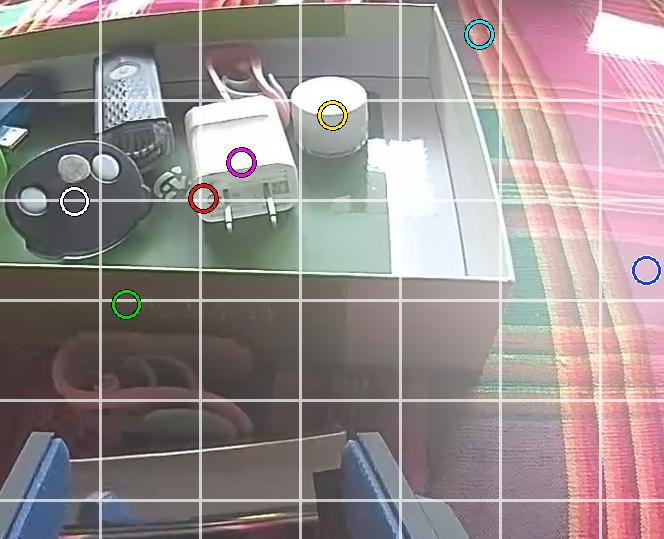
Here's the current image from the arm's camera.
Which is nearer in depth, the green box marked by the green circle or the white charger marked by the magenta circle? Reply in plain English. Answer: In the depth comparison of the green box marked by the green circle and the white charger marked by the magenta circle, the closer one is the green box.
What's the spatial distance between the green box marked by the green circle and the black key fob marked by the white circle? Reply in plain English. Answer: Measured point to point, the green box marked by the green circle and the black key fob marked by the white circle are 5.7 cm apart.
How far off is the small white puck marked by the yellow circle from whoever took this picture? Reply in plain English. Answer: Seen from the camera, the small white puck marked by the yellow circle lies at a depth of 20.0 cm.
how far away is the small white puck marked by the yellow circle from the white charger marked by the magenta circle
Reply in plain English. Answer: Going straight from the white charger marked by the magenta circle to the small white puck marked by the yellow circle covers 3.9 cm.
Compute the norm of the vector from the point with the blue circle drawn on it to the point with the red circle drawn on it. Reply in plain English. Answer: The point with the red circle drawn on it lies at a distance from the point with the blue circle drawn on it of about 14.6 cm.
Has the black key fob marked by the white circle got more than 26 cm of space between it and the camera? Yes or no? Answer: No.
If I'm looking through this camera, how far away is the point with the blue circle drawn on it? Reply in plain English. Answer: The point with the blue circle drawn on it has a depth from the camera of 18.1 cm.
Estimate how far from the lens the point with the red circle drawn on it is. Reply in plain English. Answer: Seen from the camera, the point with the red circle drawn on it lies at a depth of 18.4 cm.
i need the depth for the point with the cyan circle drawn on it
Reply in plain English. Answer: The distance from the camera to the point with the cyan circle drawn on it comes out to 29.1 cm.
